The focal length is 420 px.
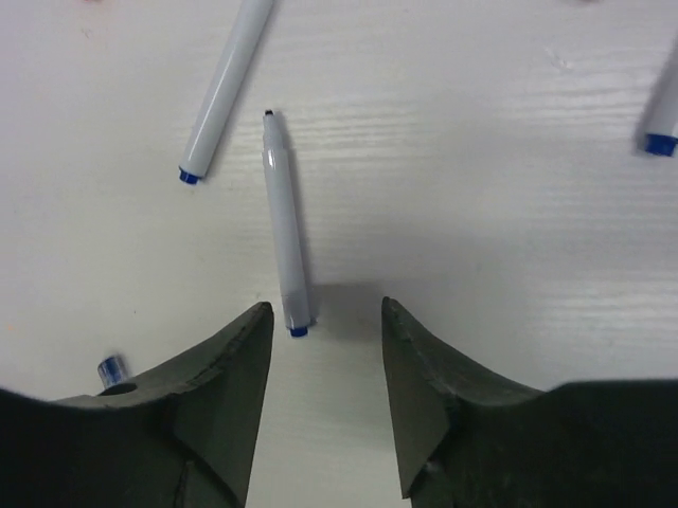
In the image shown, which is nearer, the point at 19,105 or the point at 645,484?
the point at 645,484

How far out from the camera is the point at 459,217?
0.475 ft

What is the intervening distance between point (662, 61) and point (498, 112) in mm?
45

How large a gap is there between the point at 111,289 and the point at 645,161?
0.706 ft

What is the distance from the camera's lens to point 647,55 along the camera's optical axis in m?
0.12

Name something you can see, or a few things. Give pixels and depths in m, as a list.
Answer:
- loose blue cap [109,369]: 0.198 m
- uncapped white pen [286,222]: 0.160 m

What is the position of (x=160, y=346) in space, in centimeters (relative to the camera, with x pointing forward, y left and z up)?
(19.4, 8.4, -4.2)

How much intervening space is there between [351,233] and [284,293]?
1.44 inches

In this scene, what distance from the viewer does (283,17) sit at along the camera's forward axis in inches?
5.66

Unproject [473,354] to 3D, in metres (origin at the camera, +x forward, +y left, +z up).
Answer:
(0.155, -0.049, -0.036)

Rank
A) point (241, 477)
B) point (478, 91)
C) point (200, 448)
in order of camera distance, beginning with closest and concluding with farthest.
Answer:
point (200, 448) < point (241, 477) < point (478, 91)

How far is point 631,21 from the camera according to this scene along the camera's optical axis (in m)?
0.12

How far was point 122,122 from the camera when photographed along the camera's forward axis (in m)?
0.17

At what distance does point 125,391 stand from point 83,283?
0.15 meters

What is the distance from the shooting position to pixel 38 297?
20.7 centimetres

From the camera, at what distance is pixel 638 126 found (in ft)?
0.41

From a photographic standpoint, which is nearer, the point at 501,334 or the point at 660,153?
the point at 660,153

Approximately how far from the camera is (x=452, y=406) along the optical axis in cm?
5.9
